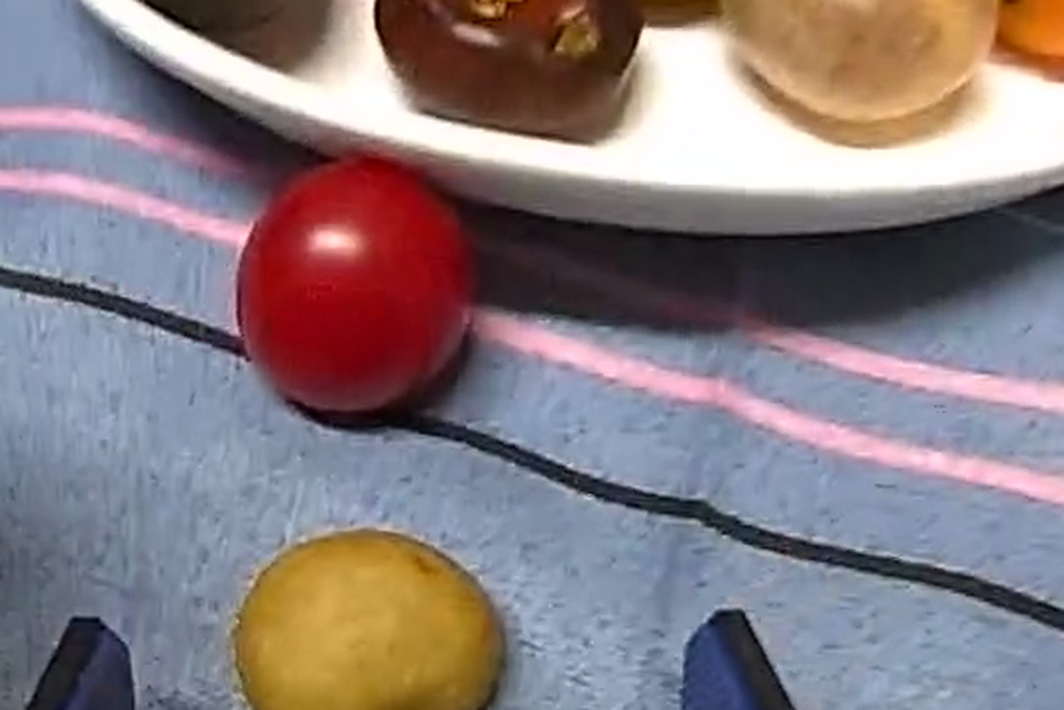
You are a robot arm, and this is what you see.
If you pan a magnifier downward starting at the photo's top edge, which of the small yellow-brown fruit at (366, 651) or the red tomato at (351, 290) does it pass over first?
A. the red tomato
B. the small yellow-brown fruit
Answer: A
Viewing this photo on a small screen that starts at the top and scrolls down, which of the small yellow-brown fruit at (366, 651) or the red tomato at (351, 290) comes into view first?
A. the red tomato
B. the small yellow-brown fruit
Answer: A
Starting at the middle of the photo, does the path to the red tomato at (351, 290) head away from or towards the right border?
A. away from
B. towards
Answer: A
